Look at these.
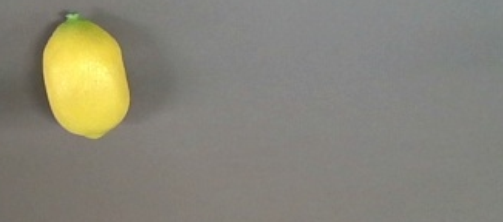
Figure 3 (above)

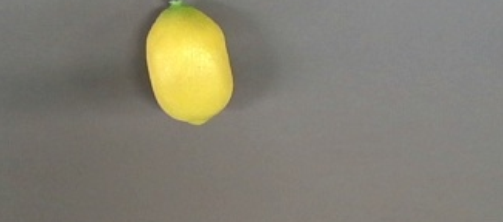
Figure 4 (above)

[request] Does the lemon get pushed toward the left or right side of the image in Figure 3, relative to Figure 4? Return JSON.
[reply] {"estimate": "left"}
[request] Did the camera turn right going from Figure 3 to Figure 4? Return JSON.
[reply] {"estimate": "no"}
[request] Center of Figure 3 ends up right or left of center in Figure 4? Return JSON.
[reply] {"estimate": "right"}
